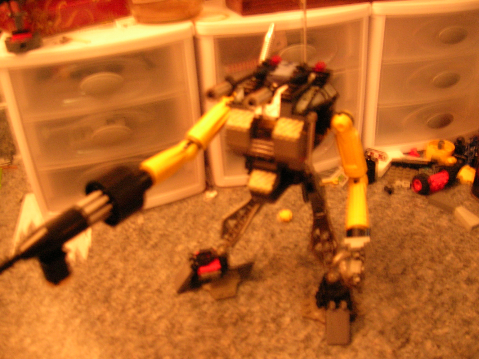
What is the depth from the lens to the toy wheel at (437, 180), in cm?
48.6
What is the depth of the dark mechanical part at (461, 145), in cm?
54.7
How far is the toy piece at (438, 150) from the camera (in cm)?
54.6
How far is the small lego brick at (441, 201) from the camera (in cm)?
45.9
